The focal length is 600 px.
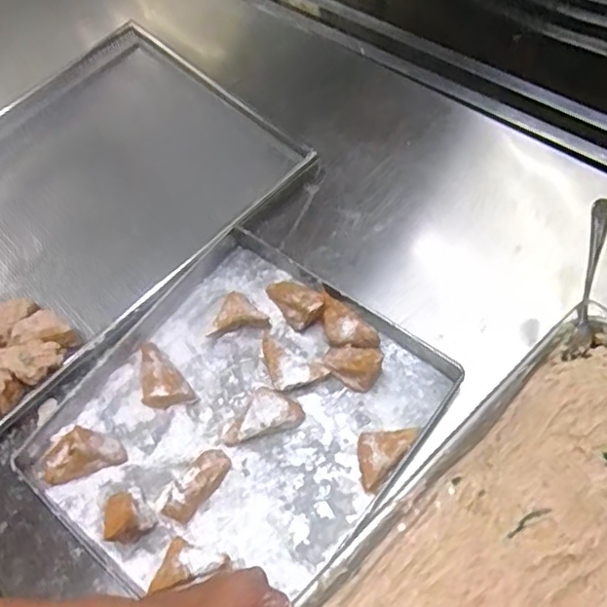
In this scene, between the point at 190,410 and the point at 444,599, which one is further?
the point at 190,410

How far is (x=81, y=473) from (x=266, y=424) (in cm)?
20.6

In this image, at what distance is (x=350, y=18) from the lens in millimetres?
1467

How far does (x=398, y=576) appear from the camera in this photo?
51.4cm

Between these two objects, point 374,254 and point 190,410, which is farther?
point 374,254

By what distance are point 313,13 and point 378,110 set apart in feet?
2.417

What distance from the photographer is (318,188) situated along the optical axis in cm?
78.7

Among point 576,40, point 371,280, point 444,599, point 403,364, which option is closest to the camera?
point 444,599

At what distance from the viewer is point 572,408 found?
1.847 feet

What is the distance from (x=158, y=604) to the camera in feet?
1.357

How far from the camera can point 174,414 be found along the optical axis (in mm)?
661

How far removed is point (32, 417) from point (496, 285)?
22.21 inches

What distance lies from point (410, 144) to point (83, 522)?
2.072ft

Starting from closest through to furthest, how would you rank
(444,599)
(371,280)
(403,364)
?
(444,599) → (403,364) → (371,280)

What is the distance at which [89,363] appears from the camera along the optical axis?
2.277 ft

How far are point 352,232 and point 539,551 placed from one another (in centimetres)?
41.9

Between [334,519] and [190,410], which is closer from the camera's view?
[334,519]

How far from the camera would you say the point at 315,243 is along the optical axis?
757mm

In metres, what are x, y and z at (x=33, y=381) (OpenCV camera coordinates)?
(-0.303, 0.087, 0.667)

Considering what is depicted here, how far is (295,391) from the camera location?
2.125 ft

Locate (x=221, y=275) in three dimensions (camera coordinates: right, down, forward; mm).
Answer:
(-101, -35, 732)

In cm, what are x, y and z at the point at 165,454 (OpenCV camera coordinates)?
(-14.9, 16.3, 64.5)

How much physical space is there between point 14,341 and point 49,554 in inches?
9.61
